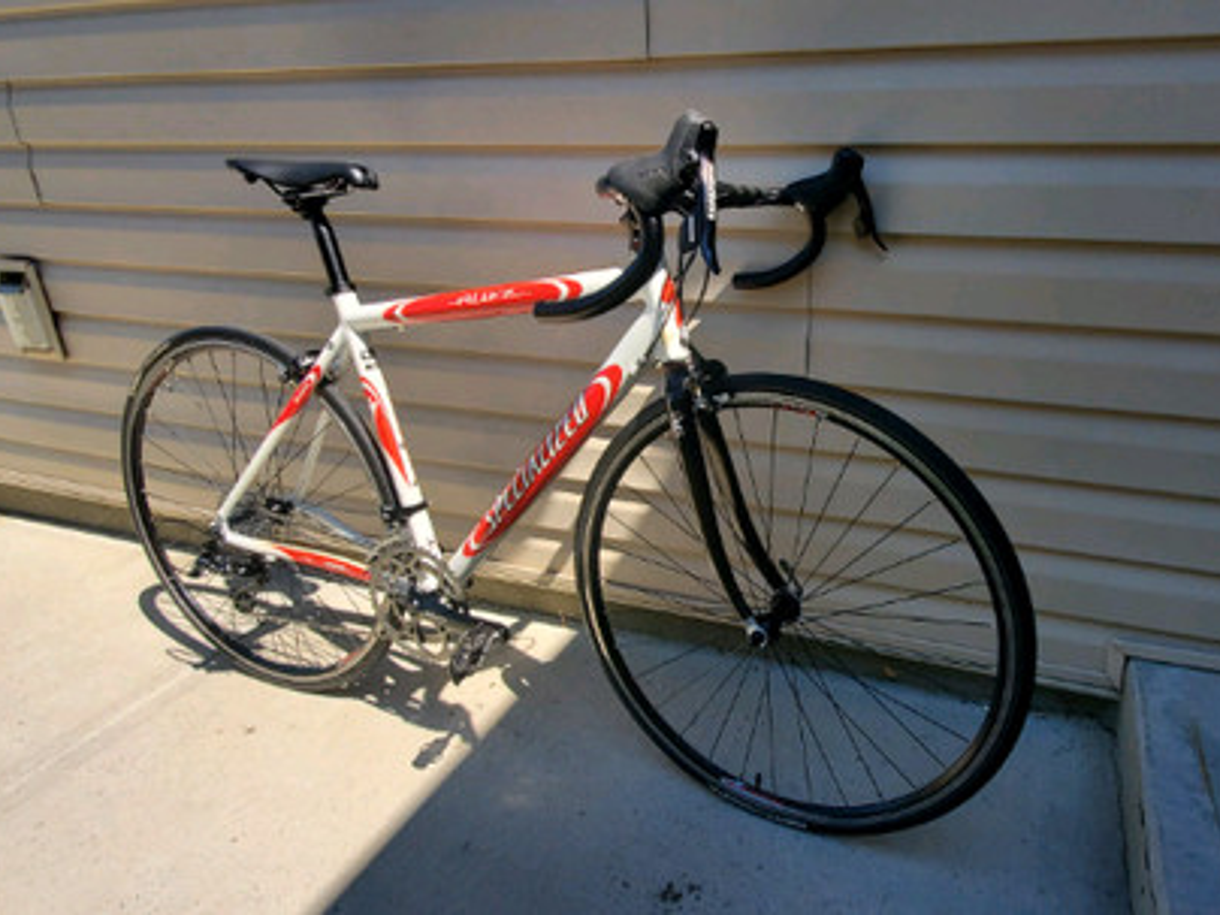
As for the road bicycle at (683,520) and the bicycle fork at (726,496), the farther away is the road bicycle.
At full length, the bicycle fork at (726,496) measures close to 1.3ft.
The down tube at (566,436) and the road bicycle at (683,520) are 1.3ft apart.
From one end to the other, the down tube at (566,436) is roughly 1.7ft.
